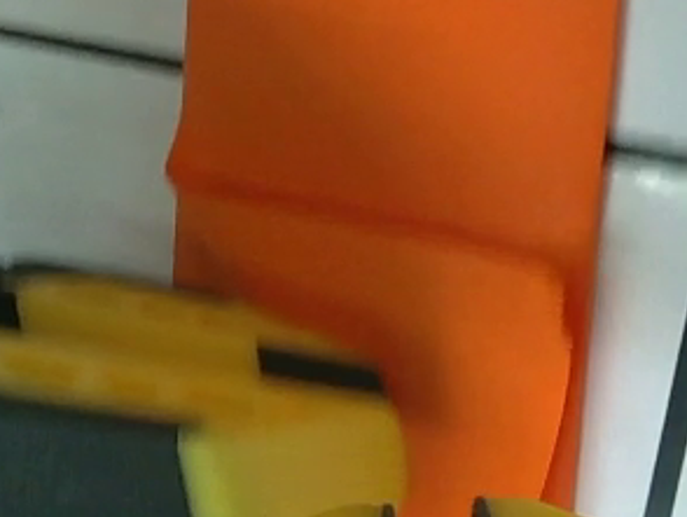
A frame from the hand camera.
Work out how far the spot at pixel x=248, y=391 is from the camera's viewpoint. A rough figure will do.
approx. 0.13 m
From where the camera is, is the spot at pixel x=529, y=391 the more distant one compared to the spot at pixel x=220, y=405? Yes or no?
yes
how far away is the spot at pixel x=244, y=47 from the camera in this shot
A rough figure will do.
approx. 0.18 m
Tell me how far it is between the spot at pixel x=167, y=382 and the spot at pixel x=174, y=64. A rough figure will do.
approx. 0.09 m
